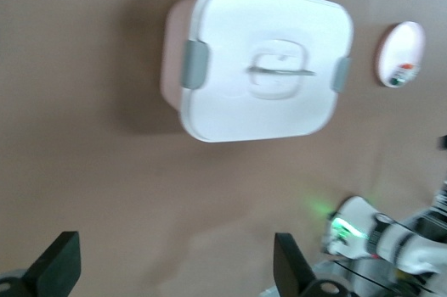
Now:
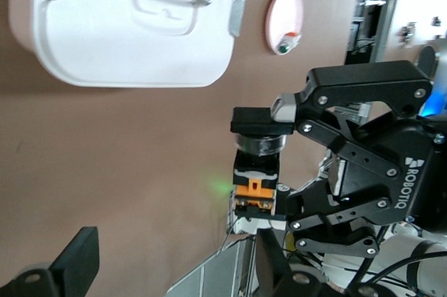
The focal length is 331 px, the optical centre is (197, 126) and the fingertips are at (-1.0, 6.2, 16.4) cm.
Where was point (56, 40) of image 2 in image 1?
[196, 115]
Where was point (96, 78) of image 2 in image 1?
[221, 137]
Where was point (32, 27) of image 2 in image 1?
[180, 105]
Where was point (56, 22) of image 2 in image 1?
[198, 103]
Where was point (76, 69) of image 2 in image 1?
[207, 132]
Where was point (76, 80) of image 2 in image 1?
[207, 139]
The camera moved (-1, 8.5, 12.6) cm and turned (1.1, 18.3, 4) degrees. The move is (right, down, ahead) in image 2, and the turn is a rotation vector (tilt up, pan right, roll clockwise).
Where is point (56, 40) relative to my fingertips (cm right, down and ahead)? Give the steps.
Match in image 1: (196, 115)
Lens distortion: small
With the camera's turn undone = (196, 115) rotated by (-1.1, -18.3, -4) degrees = (86, 125)
Disparity in y = 125 - 40 = 85 px
Pixels from centre = 125 - 126 = -1 px
Depth = (focal length * move down - pixels from centre * move ahead) / disparity = (331 * 8.5 - (-1) * 12.6) / 85 = (2813.5 - (-12.6)) / 85 = 2826.1 / 85 = 33.2 cm
Right of the camera ~ -14.3 cm
Down from the camera ~ -8.8 cm
Offset = (right, down, depth) - fingertips = (-14.3, -8.8, 33.2) - (-1.0, 6.2, 16.4) = (-13.3, -15.0, 16.8) cm
Between the fingers? no
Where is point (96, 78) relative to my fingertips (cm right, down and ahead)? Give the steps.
Match in image 1: (221, 137)
Lens distortion: small
With the camera's turn undone = (221, 137) rotated by (-1.1, -18.3, -4) degrees = (115, 146)
Disparity in y = 146 - 78 = 68 px
Pixels from centre = 146 - 126 = 20 px
Depth = (focal length * move down - pixels from centre * move ahead) / disparity = (331 * 8.5 - 20 * 12.6) / 68 = (2813.5 - 252) / 68 = 2561.5 / 68 = 37.7 cm
Right of the camera = (x - centre x) * depth / focal length = (96 - 197) * 37.7 / 331 = -11.5 cm
Down from the camera = (y - centre y) * depth / focal length = (78 - 126) * 37.7 / 331 = -5.5 cm
Offset = (right, down, depth) - fingertips = (-11.5, -5.5, 37.7) - (-1.0, 6.2, 16.4) = (-10.5, -11.7, 21.3) cm
Between the fingers? no
